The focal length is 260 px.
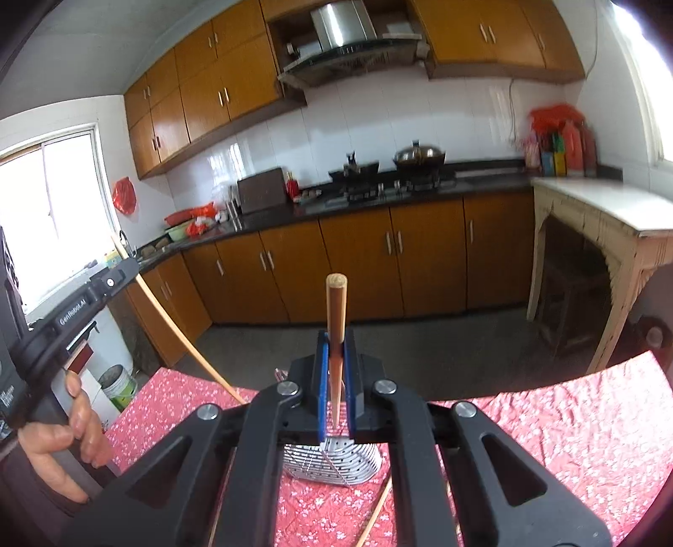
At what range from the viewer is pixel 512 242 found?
1088 mm

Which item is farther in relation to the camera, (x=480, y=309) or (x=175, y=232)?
(x=175, y=232)

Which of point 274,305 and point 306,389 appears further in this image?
point 274,305

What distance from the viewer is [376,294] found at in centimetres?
143.1

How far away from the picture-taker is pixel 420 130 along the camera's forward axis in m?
1.425

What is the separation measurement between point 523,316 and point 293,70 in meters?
1.899

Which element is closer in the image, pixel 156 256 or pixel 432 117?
pixel 432 117

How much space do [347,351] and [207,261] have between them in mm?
1769

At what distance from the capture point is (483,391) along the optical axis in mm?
905

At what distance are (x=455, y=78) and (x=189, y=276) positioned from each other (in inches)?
92.38

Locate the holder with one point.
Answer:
(332, 460)

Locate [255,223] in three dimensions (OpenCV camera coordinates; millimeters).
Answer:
(-484, -314, 1507)

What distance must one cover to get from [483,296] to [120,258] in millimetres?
2546

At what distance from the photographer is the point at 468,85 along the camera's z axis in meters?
1.180

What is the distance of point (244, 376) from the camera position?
1347mm

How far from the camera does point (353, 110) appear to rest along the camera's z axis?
1.476m

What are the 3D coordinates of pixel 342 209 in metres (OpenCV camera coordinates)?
(0.036, -0.323, 1.253)

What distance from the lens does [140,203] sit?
69.58 inches
